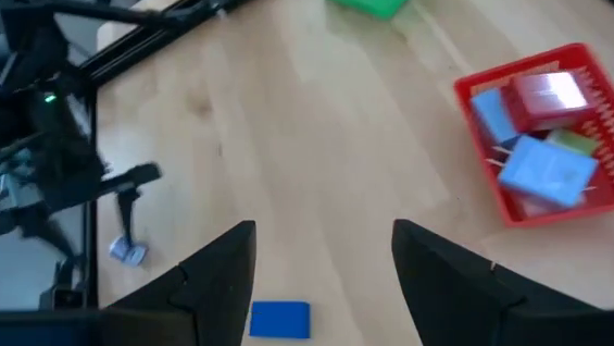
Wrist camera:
Estimate depth: the spot at (x=287, y=202). Tell me briefly.
Depth: 42.7 cm.
Which of these is closer to the viewer: the spot at (x=295, y=276) or the spot at (x=580, y=139)? Tell me briefly.
Closer: the spot at (x=580, y=139)
What's the depth of the spot at (x=605, y=100) in this frame? Tell me briefly.
Roughly 30.4 cm from the viewpoint.
Give me the range from the camera to the spot at (x=464, y=345). Answer in a sentence.
It's roughly 7.1 cm from the lens.
From this vantage point, how far off is the spot at (x=232, y=160)? Tell me briefly.
Depth: 48.5 cm.
